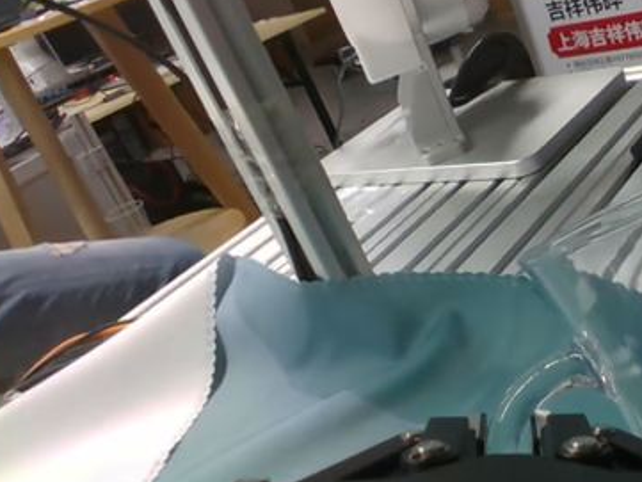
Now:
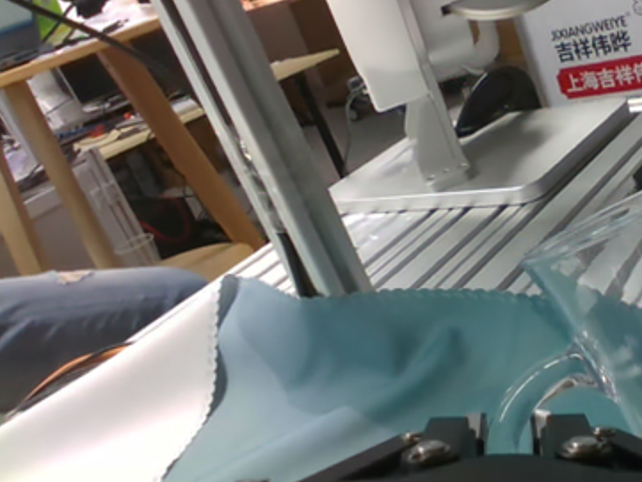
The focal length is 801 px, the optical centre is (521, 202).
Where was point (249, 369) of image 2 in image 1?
[249, 351]
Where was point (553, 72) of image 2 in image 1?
[544, 31]
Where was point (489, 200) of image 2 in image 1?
[486, 173]
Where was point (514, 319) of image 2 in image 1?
[515, 302]
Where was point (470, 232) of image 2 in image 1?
[467, 206]
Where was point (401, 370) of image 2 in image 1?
[402, 354]
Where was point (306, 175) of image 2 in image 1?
[304, 159]
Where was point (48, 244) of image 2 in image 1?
[37, 211]
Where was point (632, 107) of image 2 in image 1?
[628, 76]
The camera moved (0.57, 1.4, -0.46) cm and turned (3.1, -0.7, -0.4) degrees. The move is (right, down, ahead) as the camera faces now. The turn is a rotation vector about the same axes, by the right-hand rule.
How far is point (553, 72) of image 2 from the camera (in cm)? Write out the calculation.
Same point in image 1: (544, 31)
Lens distortion: small
With the camera's turn undone = (544, 31) rotated by (-3.1, 0.7, 0.4) degrees = (555, 76)
Disparity in y = 76 - 72 = 4 px, too small to triangulate
Depth by eye: about 278.9 cm
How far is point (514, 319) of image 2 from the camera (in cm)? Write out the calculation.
Same point in image 1: (515, 302)
Lens distortion: small
With the camera's turn undone = (515, 302) rotated by (-3.1, 0.7, 0.4) degrees = (524, 346)
Disparity in y = 346 - 319 = 27 px
Pixels from centre = 346 - 202 = 144 px
Depth = (focal length * move down - pixels from centre * move ahead) / disparity = (801 * 1.4 - 144 * (-0.46)) / 27 = (1121.4 - (-66.24)) / 27 = 1187.64 / 27 = 44.0 cm
